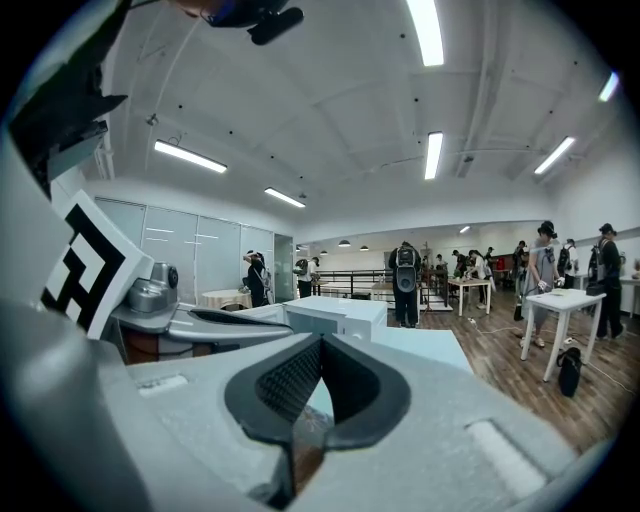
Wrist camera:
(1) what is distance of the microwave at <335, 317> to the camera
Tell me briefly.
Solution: Roughly 53 centimetres from the viewpoint.
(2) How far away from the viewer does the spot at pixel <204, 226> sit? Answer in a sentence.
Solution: I'd estimate 282 centimetres.
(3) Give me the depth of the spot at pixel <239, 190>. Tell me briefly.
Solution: About 354 centimetres.
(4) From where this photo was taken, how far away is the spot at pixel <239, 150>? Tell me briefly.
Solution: Around 253 centimetres.
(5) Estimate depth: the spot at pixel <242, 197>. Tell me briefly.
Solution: Maybe 364 centimetres.
